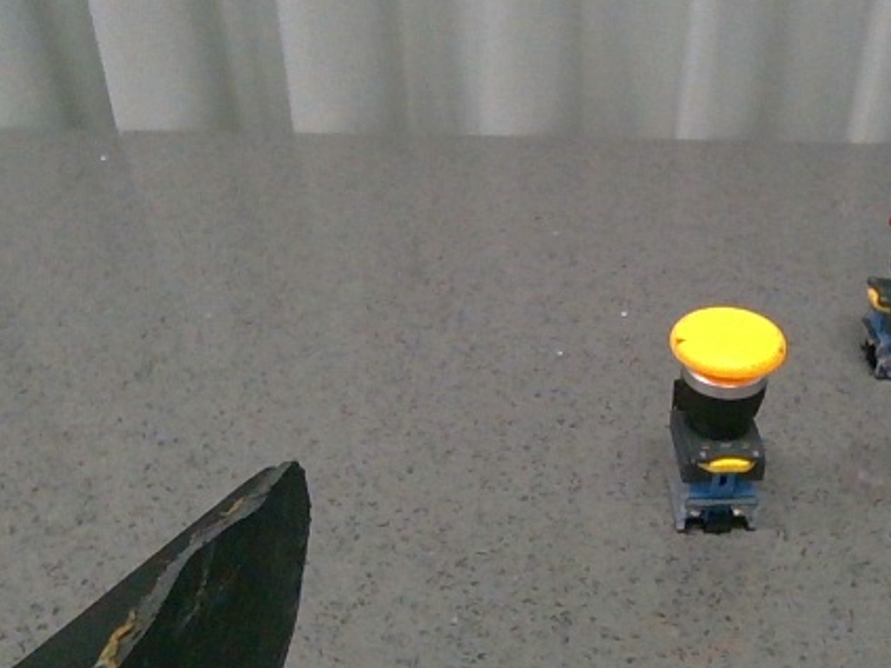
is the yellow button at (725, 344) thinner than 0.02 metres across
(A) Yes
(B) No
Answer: B
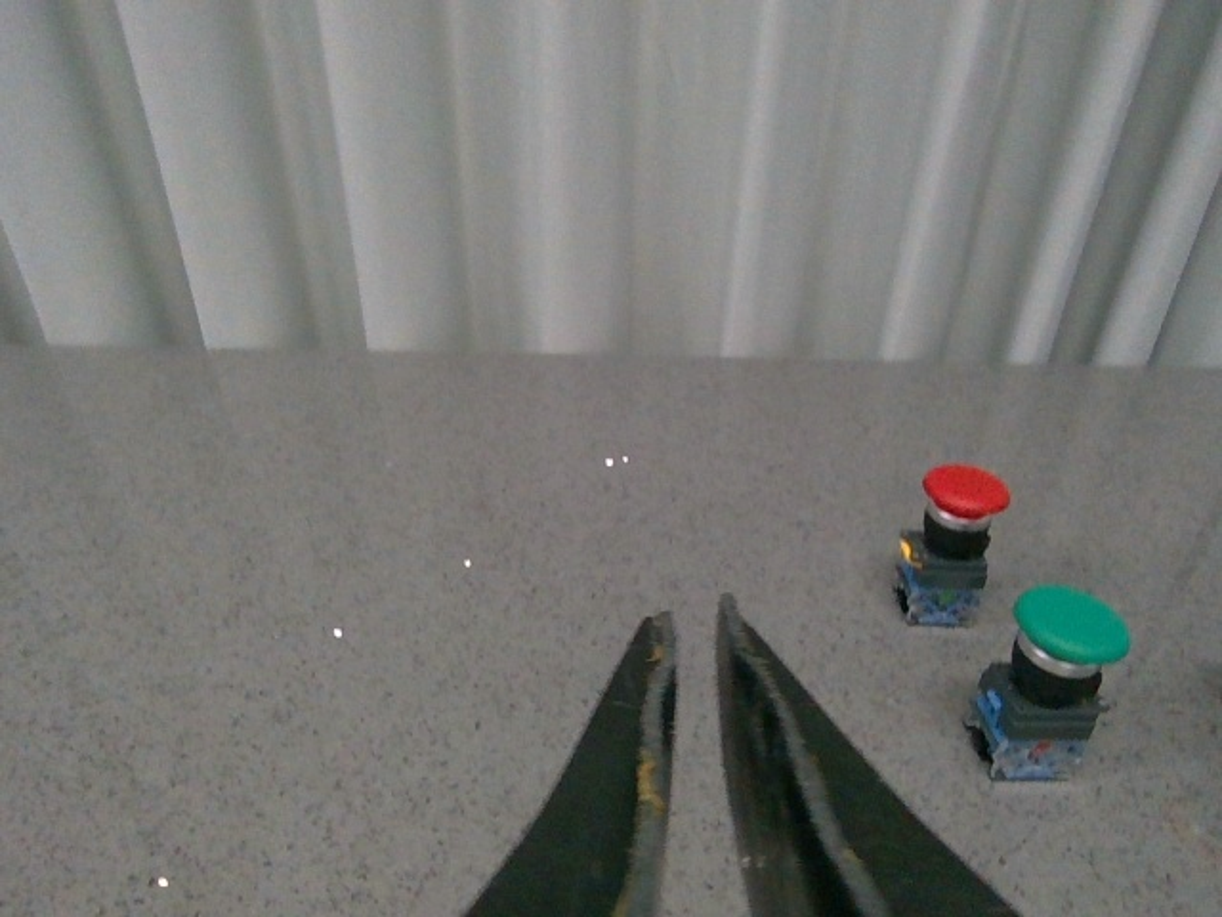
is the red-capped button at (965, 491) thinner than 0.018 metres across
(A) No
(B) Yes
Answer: A
